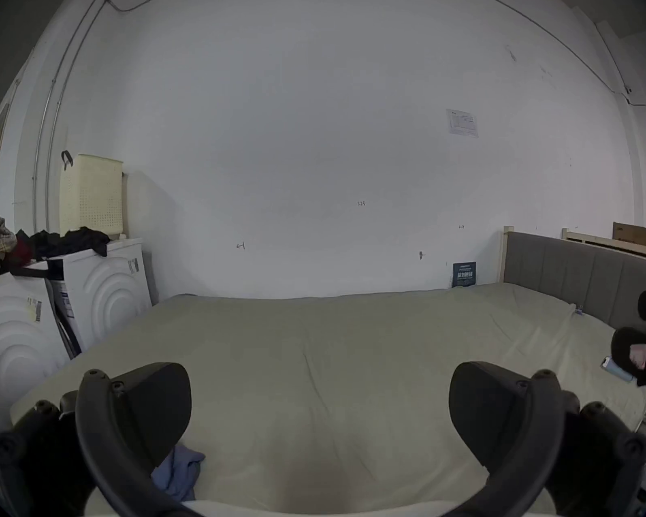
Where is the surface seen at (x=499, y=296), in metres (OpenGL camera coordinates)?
(0.865, -0.191, -0.905)

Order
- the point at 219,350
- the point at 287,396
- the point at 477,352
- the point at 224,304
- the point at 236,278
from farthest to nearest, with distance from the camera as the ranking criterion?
the point at 236,278, the point at 224,304, the point at 219,350, the point at 477,352, the point at 287,396

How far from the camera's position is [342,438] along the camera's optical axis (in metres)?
0.353

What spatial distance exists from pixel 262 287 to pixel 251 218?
37.3 cm

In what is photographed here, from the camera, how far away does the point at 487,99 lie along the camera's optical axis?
3.355ft

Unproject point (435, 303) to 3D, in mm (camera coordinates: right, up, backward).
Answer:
(506, -204, -950)

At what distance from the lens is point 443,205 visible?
45.34 inches

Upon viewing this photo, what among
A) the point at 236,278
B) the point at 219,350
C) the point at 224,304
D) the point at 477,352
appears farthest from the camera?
the point at 236,278

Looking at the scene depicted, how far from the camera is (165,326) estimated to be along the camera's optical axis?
0.756m

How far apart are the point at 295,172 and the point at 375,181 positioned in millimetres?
410

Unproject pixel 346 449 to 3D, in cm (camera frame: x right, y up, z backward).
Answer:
(4.4, -35.1, -32.6)

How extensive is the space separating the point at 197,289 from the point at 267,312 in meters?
0.570

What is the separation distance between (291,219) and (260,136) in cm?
47.9

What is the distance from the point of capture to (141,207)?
1.117 m

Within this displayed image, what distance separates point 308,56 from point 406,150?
2.609ft

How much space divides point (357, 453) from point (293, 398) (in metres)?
0.201

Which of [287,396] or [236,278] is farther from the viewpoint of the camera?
[236,278]

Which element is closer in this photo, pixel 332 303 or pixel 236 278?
pixel 332 303

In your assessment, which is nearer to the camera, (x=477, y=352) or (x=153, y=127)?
(x=477, y=352)

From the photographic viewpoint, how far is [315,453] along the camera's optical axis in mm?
321

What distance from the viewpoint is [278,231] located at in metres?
1.164

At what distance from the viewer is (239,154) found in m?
1.086

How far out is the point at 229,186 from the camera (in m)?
1.116
